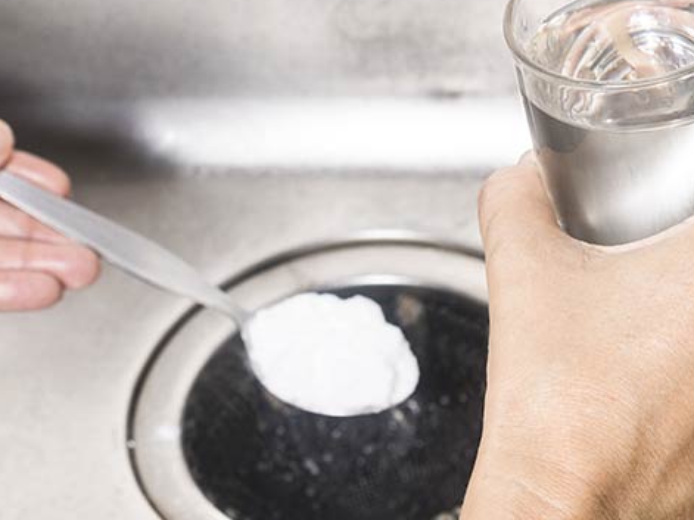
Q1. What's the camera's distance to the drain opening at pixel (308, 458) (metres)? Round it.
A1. 0.62 metres

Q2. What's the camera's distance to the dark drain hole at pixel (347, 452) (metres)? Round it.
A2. 0.62 metres

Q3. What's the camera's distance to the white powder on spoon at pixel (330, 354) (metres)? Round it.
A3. 0.64 metres

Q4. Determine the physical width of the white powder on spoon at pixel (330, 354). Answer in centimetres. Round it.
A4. 3 centimetres

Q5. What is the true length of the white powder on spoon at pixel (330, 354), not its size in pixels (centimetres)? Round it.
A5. 5 centimetres

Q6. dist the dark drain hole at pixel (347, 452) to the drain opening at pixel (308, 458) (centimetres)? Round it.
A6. 1 centimetre

